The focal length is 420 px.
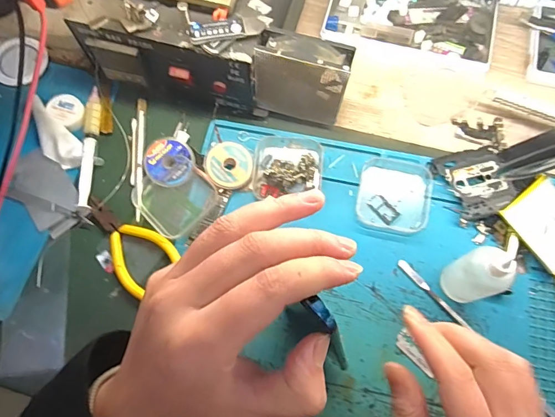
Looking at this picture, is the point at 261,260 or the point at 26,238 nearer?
the point at 261,260

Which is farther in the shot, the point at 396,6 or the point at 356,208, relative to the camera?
the point at 396,6

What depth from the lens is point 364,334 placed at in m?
0.347

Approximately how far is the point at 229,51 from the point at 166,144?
0.105 m

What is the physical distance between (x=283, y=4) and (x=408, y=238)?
28.0 centimetres

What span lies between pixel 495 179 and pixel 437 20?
0.197 m

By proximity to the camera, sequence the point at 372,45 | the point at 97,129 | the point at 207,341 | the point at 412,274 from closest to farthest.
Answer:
the point at 207,341 → the point at 412,274 → the point at 97,129 → the point at 372,45

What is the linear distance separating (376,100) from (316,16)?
122 millimetres

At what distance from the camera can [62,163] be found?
1.293ft

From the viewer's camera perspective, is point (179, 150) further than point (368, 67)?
No

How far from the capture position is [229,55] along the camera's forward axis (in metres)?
0.338

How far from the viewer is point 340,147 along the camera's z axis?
0.405 metres

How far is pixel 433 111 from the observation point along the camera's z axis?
42.4 cm

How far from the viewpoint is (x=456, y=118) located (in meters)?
0.421

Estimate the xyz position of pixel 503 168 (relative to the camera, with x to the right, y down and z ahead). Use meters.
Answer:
(0.207, -0.036, 0.380)

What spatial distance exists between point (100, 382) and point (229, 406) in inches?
3.68

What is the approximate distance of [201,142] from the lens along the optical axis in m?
0.405

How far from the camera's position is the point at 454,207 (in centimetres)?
37.6

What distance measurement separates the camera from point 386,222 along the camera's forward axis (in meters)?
0.378

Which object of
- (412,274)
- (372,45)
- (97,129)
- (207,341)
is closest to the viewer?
(207,341)

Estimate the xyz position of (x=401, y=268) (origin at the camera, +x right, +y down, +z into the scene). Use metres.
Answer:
(0.109, 0.052, 0.364)

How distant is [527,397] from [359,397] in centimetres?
13.2

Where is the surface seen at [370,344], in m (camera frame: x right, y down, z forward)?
(0.077, 0.113, 0.344)
